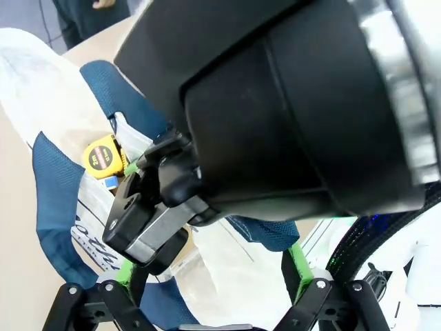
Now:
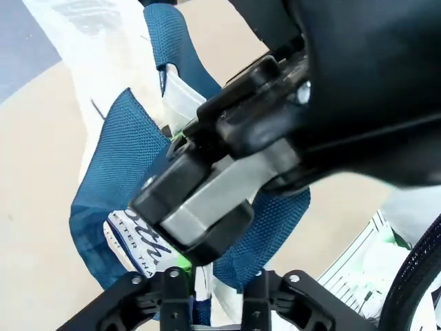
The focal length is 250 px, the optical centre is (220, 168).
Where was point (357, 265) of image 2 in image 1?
[323, 250]
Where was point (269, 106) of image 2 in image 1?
[183, 171]
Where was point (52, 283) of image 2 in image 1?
[39, 298]
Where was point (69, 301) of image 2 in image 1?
hidden
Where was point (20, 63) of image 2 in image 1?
out of view
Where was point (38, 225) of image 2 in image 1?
[20, 246]
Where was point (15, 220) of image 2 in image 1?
out of view
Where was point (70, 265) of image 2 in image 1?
[54, 280]
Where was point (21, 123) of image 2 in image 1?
out of view
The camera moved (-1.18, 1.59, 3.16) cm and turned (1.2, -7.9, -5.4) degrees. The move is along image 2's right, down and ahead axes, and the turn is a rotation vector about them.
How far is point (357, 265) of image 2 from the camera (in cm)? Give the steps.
Match in image 1: (323, 250)
Lens distortion: too large to triangulate
Estimated depth ≈ 61.9 cm
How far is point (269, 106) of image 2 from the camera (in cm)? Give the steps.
Match in image 1: (183, 171)
Lens distortion: small
Without the rotation = (183, 171) rotated by (-1.2, 7.9, 5.4) degrees = (217, 174)
Disparity in y = 174 − 106 = 68 px
Pixels from centre = 174 − 168 = 6 px
Depth = (focal length × move down − pixels from centre × move ahead) / disparity = (250 × 1.59 − 6 × 3.16) / 68 = (397.5 − 18.96) / 68 = 378.54 / 68 = 5.6 cm
